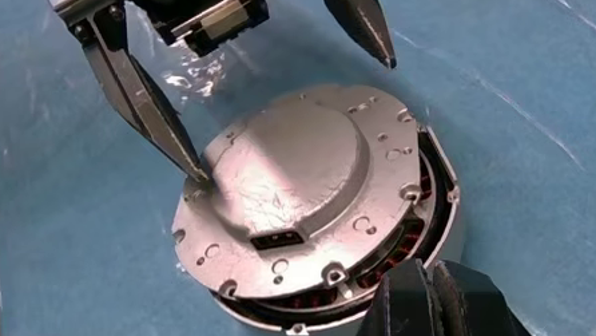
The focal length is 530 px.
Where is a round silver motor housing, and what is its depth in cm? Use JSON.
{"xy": [333, 190], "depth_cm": 16.3}
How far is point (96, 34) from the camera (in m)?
0.18
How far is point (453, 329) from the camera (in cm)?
7.5
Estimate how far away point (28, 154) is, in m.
0.30
